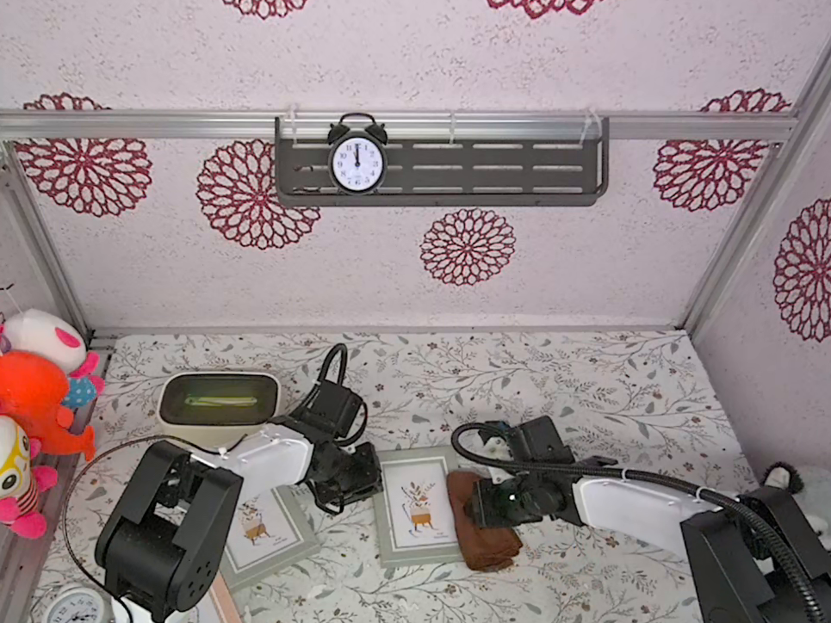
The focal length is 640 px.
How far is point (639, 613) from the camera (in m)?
0.893
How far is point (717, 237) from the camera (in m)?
1.129
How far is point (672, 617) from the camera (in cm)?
89.1
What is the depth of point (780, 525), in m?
0.508
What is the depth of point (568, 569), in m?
0.937
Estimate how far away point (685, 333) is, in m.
1.247
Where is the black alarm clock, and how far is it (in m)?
(356, 159), 0.913 m
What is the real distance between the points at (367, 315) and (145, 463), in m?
0.757
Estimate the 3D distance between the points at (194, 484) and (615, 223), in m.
0.875
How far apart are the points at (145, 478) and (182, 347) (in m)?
0.683
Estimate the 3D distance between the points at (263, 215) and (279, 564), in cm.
57.5
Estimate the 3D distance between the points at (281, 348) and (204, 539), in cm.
71.2
